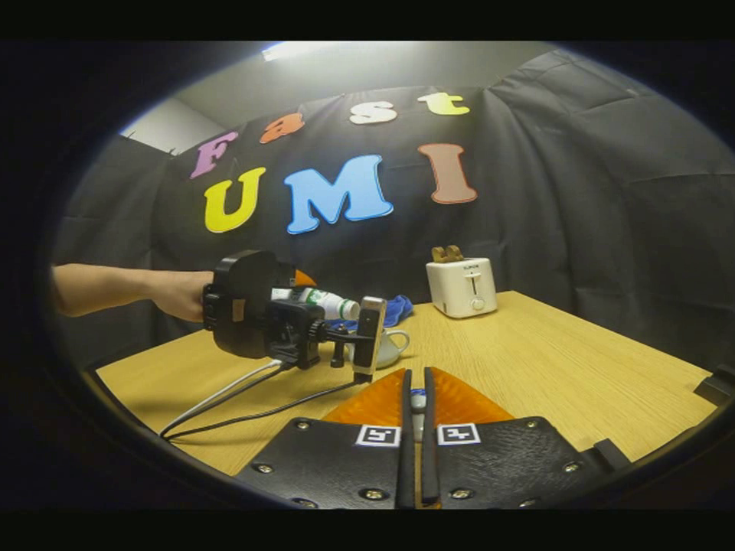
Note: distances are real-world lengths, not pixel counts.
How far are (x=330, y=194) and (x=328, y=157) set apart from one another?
0.171 m

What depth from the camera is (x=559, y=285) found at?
0.590m

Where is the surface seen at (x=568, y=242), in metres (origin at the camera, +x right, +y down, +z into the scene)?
(0.568, -0.126, 0.551)

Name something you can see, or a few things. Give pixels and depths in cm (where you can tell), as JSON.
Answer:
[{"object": "blue cloth", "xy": [393, 310], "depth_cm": 62.2}, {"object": "toaster", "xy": [462, 286], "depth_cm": 50.7}, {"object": "teapot lid", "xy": [416, 400]}]

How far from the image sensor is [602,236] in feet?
1.464

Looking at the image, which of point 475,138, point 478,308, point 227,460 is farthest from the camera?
point 475,138

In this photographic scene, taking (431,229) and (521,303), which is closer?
(521,303)

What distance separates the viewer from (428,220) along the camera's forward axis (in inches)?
28.72

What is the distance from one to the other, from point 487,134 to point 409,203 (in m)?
0.414

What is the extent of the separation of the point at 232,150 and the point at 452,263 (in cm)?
109.8

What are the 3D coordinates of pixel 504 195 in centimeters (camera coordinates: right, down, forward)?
(41.8, -29.8, 67.0)

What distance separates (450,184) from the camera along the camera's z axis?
70.4cm

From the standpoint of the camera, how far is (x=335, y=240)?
0.786 meters

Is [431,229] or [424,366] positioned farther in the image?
[431,229]

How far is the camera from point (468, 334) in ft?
1.331

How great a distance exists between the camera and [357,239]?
0.773m

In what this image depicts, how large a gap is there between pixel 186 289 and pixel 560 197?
2.793 feet

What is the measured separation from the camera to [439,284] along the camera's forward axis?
1.884 ft
